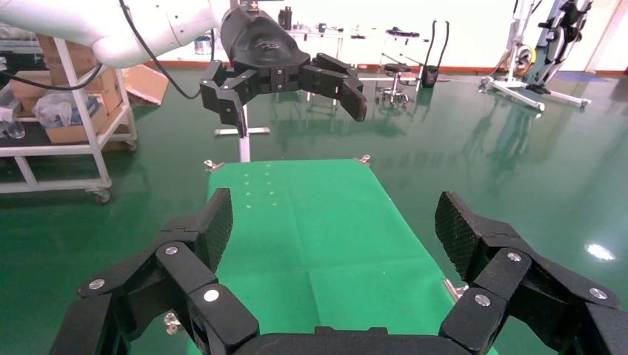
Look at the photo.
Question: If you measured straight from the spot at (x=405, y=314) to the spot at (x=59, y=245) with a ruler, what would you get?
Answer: 1.64 m

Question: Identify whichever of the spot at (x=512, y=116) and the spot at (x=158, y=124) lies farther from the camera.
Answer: The spot at (x=512, y=116)

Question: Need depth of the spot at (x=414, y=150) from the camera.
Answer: 2.70 m

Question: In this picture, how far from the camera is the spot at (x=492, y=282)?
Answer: 0.09 m

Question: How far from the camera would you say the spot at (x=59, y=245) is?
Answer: 1.52 m

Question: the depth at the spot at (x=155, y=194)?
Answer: 1.88 m

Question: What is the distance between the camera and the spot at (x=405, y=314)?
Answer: 0.68 m

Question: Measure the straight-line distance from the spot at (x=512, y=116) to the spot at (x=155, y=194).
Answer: 3.43 m

